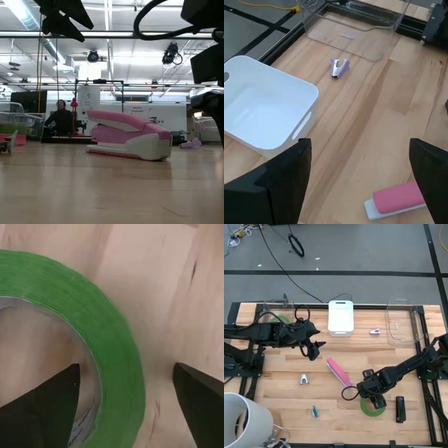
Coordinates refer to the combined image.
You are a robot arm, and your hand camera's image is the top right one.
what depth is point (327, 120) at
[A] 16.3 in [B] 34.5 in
A
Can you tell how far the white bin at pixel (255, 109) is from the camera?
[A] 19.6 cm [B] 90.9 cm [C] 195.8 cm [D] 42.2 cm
D
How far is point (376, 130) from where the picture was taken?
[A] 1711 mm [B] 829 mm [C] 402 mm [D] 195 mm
C
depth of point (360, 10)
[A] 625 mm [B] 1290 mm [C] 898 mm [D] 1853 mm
A
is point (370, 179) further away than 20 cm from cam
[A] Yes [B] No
A
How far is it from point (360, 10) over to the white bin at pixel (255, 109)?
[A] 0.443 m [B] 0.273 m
A
